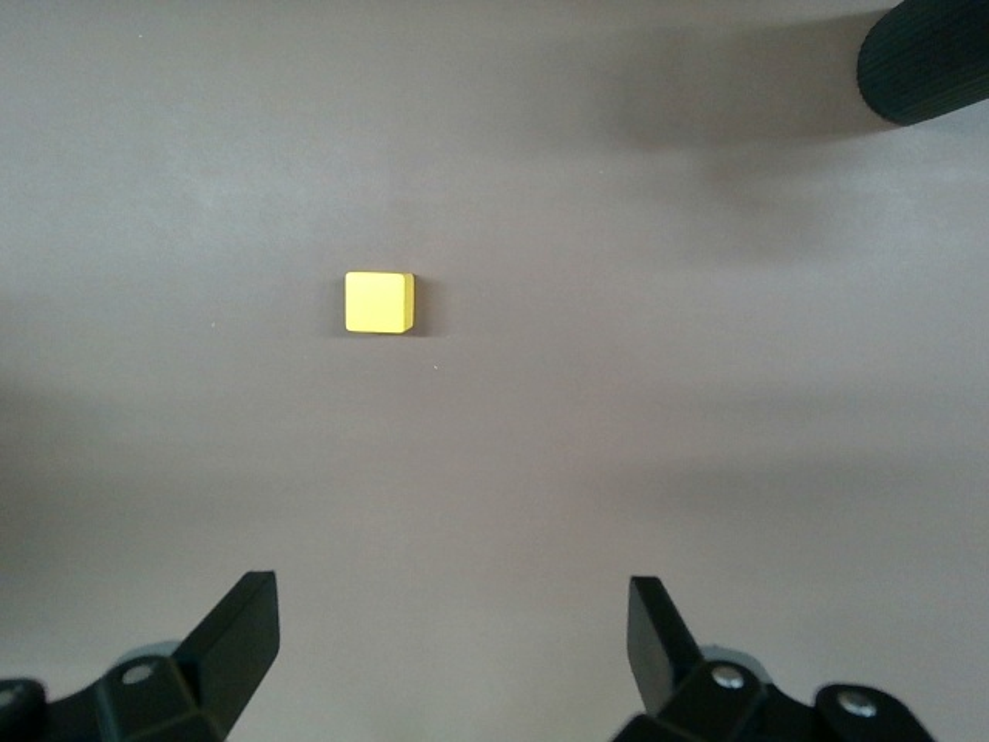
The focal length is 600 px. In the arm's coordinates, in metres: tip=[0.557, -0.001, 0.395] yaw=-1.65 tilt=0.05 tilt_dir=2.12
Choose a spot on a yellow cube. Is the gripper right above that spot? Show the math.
Yellow cube: at (379, 297)
Where the gripper would land: (500, 375)
Offset right in the image: about -0.098 m
Offset up in the image: about 0.073 m
Image right, in the arm's axes = (cos(yaw), sin(yaw)) = (cos(-1.65), sin(-1.65)) = (-0.079, -0.997)
Image up, in the arm's axes = (-sin(yaw), cos(yaw)) = (0.997, -0.079)
Move = offset right * image right + offset up * image up = -0.098 * (-0.079, -0.997) + 0.073 * (0.997, -0.079) = (0.081, 0.092) m
Goal = tip + move = (0.557, -0.001) + (0.081, 0.092) = (0.638, 0.091) m
Distance to move = sqrt(0.081^2 + 0.092^2) = 0.123 m
Lined up (within 0.02 m)? 0.123 >= 0.02, so no
